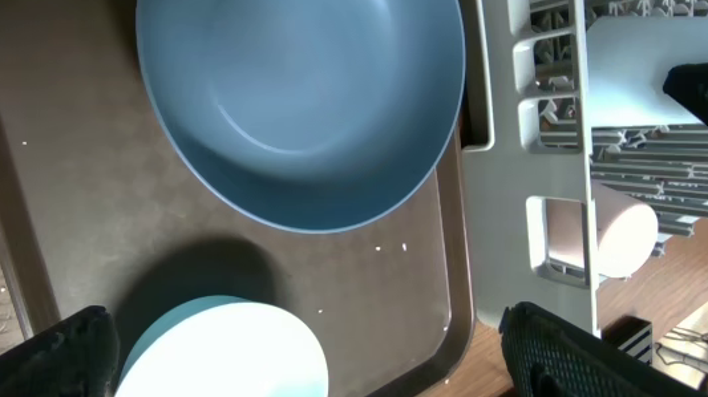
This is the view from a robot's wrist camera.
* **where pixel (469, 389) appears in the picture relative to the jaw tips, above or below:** Below
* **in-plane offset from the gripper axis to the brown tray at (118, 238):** Left: 4.0 inches; down: 2.4 inches
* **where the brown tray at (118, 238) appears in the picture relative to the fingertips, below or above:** Above
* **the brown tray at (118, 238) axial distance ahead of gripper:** 4.9 inches
